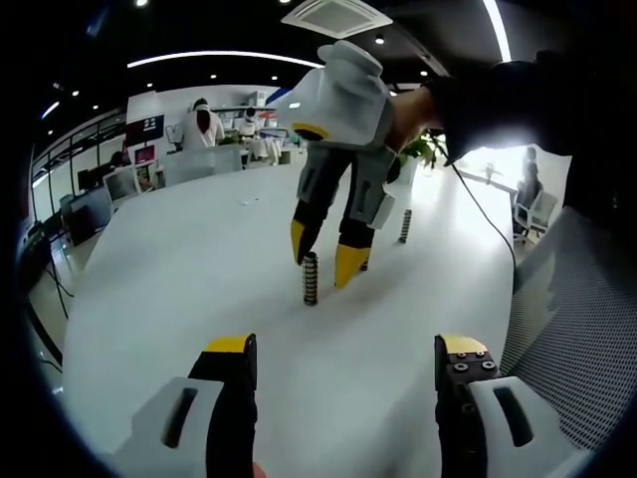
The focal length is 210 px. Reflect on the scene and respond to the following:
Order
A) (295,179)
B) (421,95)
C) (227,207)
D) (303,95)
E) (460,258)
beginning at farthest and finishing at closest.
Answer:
(295,179) > (227,207) > (460,258) > (421,95) > (303,95)

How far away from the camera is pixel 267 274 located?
260 millimetres

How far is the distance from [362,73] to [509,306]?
32.7 cm

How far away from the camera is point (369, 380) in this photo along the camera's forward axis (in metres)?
0.144

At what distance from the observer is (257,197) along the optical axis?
22.19 inches

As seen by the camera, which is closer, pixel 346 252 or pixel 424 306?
pixel 346 252

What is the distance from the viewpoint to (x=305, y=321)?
19.9 cm

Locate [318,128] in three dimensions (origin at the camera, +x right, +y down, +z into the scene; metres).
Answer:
(-0.011, -0.076, 0.122)

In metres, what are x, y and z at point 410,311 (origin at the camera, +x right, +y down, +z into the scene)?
(0.085, 0.075, 0.219)

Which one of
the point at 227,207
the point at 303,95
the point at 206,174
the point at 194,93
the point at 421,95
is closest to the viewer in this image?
the point at 303,95

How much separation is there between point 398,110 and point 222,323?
261 mm

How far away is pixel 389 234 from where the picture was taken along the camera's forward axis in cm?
39.8

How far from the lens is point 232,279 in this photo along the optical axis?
0.794 feet

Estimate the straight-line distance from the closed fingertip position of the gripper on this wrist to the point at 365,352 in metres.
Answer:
0.070

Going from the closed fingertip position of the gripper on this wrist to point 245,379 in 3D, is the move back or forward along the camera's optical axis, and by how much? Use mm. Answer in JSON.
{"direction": "back", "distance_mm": 48}

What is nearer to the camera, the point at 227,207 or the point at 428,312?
the point at 428,312

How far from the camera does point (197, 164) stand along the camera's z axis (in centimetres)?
86.8

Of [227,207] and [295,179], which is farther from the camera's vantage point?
[295,179]

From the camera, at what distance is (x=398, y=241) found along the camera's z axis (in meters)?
0.373

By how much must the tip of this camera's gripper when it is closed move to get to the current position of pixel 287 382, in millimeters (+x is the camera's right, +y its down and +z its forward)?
(-42, 50, 21)

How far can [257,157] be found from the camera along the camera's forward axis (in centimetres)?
216.5

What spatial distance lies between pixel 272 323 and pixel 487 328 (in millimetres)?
244

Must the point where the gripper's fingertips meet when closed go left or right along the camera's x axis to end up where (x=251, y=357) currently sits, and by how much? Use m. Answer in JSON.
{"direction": "left", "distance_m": 0.046}

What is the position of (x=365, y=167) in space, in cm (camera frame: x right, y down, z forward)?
(2.5, -6.4, 16.3)

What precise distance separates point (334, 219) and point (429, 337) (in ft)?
1.029

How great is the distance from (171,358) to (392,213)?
51.6 cm

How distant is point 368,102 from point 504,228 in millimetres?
648
